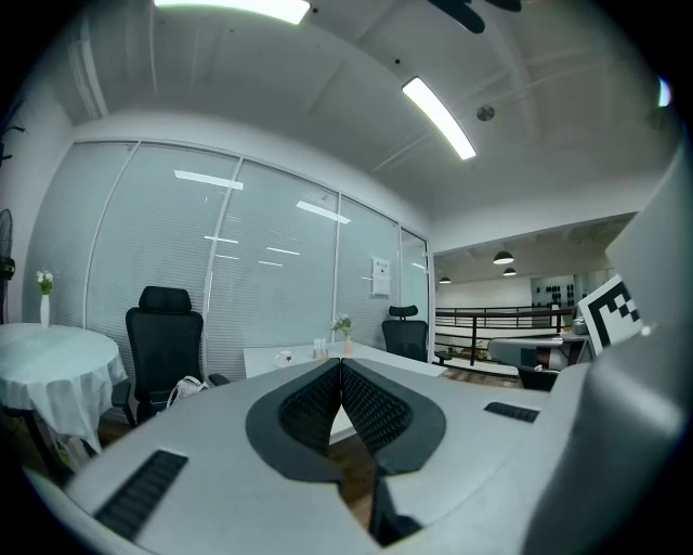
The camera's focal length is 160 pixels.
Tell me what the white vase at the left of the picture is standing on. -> The white vase is on the table covered with a pale cloth.
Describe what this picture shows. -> A wide fisheye view from a gripper shows an office with black chairs, white tables with flowers, a glass partition with closed blinds, and a railing in the background.
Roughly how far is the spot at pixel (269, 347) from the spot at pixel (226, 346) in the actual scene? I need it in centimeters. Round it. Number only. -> 33
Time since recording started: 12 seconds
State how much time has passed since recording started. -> 12 seconds
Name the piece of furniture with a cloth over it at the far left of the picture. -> It is a round table covered with a pale tablecloth.
